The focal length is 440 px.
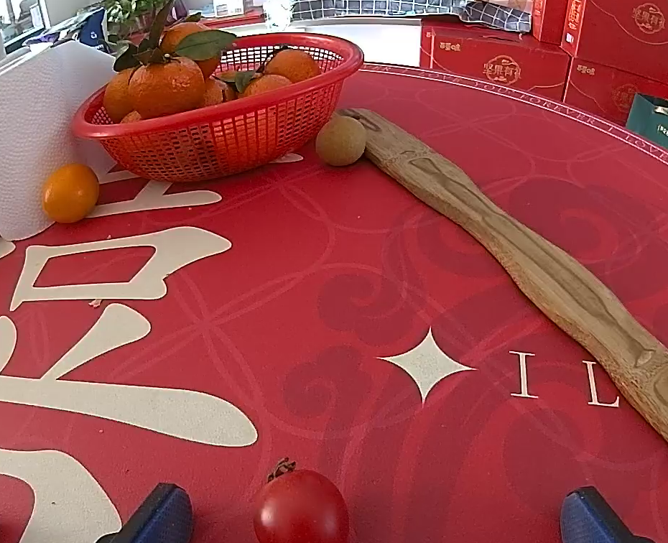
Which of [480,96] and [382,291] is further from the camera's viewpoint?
[480,96]

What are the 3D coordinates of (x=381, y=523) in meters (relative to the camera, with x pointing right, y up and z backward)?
(0.011, -0.063, -0.098)

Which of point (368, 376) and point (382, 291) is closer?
point (368, 376)

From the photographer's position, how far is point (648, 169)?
9.31 inches

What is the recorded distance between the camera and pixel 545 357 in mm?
133

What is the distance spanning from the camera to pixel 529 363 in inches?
5.19

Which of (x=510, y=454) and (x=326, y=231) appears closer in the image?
(x=510, y=454)

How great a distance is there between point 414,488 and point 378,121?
0.20 m

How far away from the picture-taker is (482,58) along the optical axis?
3.593ft

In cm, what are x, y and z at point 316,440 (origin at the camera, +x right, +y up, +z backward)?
(-0.5, -4.7, -11.7)

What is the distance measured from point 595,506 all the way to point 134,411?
0.14m

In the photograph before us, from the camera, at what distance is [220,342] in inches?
5.77

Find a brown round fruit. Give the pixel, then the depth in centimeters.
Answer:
(340, 139), 21.6 centimeters

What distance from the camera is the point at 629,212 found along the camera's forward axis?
7.76 inches

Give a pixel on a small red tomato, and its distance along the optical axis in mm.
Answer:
(301, 520), 84 mm

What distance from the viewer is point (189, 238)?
0.19m

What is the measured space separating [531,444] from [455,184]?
0.408ft

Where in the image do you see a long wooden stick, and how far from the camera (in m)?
(586, 315), 0.135 m

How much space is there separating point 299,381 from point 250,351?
21mm

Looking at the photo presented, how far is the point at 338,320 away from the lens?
0.493 feet
